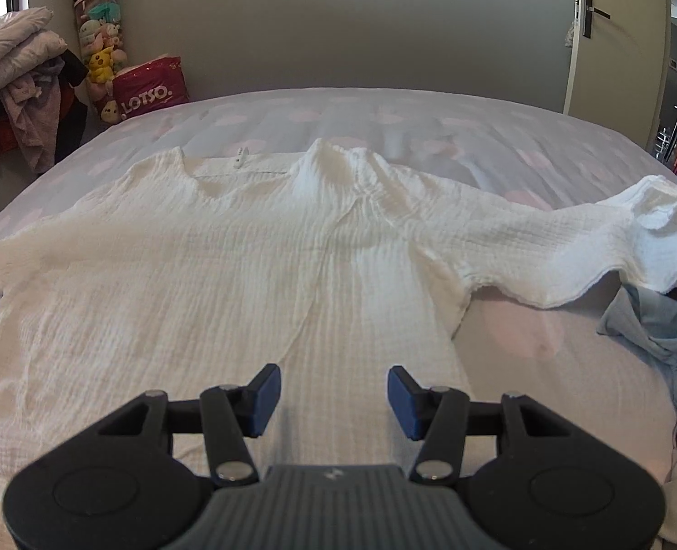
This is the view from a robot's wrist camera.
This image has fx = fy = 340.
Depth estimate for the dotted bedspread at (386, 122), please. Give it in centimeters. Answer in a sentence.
It's roughly 58.1 cm from the lens.
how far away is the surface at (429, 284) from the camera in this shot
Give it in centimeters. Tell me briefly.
Maybe 25.8 cm.
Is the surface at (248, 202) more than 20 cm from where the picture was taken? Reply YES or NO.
YES
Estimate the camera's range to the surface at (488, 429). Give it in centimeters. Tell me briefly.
Maybe 8.2 cm.
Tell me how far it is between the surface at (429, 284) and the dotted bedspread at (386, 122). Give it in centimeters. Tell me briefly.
Around 43.6 cm, point to point.
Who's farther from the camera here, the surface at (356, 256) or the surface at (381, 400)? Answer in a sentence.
The surface at (356, 256) is the more distant one.
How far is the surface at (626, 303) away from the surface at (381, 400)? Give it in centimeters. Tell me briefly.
Roughly 21.7 cm in a straight line.
